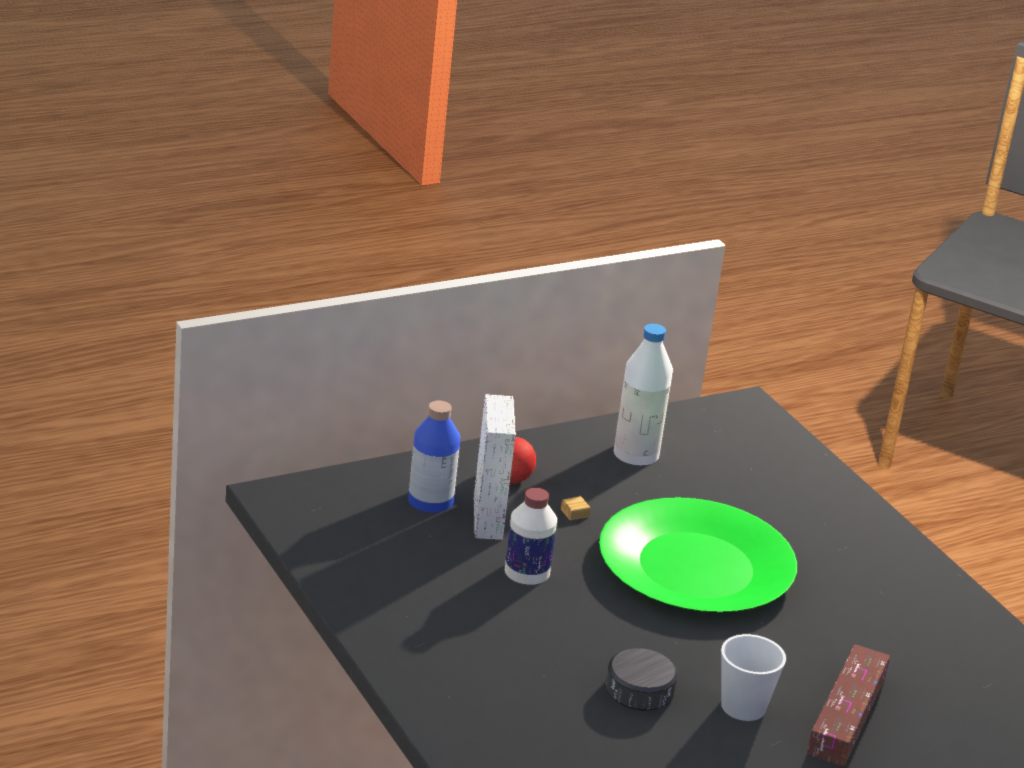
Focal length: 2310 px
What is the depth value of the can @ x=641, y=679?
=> 9.1 ft from the camera.
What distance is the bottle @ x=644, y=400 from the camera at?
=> That's 10.6 ft.
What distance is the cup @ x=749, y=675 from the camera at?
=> Roughly 9.0 ft from the viewpoint.
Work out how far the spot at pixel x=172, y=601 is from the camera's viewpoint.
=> It's about 11.1 ft away.
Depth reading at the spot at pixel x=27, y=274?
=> Somewhere near 17.3 ft.
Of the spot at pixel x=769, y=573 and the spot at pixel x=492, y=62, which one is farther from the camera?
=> The spot at pixel x=492, y=62, it's more distant.
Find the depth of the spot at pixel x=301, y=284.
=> Roughly 17.6 ft from the viewpoint.
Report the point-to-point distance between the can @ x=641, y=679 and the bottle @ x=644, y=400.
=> ~1.8 ft
